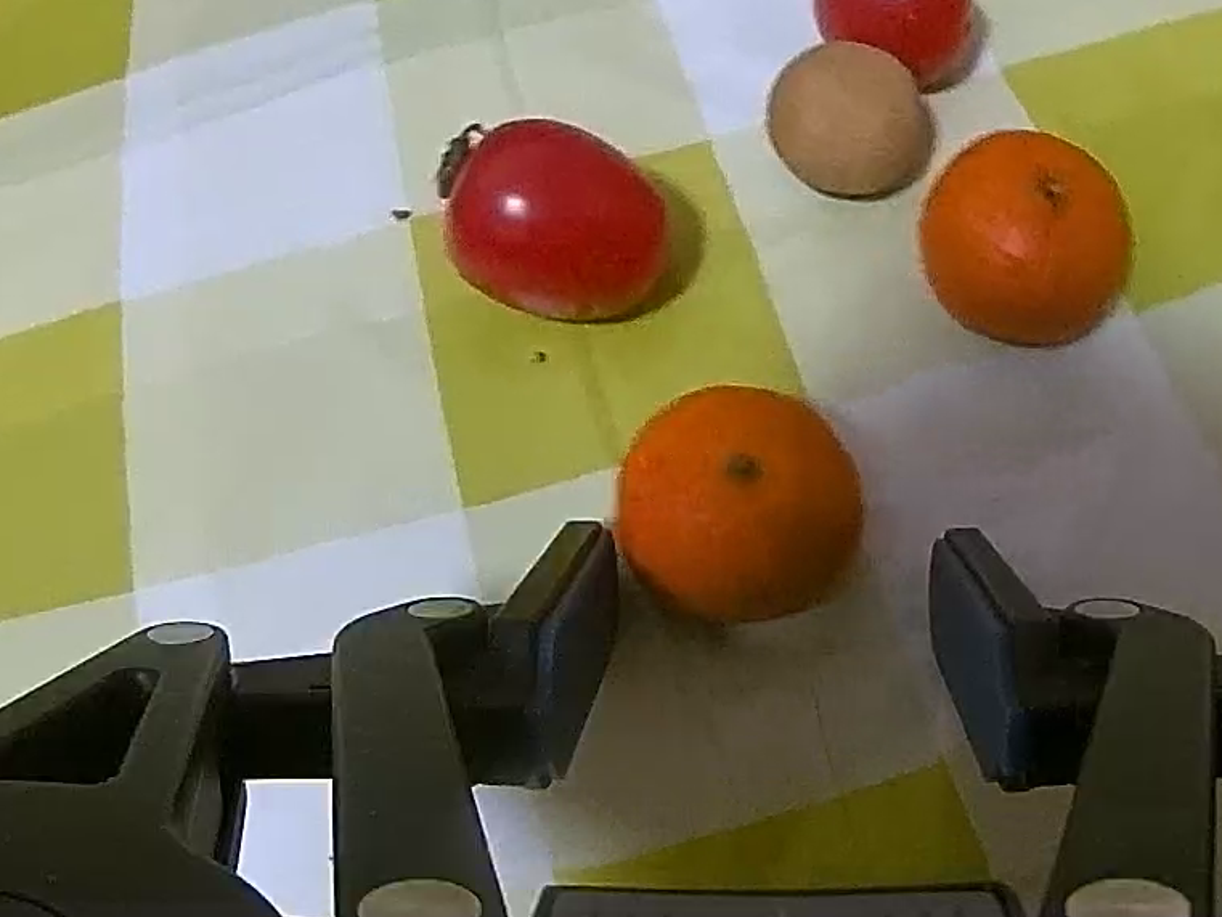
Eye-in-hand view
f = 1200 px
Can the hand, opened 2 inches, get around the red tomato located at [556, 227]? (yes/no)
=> Yes
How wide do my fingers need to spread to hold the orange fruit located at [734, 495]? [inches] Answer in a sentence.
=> Width-wise, the orange fruit located at [734, 495] comes in at 1.3 inches.
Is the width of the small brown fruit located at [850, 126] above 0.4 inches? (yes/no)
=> Yes
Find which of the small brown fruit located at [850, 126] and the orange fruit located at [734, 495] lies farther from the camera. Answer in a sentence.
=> As for the small brown fruit located at [850, 126] and the orange fruit located at [734, 495], the farther away is the small brown fruit.
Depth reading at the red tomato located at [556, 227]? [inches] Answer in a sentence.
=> The distance from the camera to the red tomato located at [556, 227] is 6.9 inches.
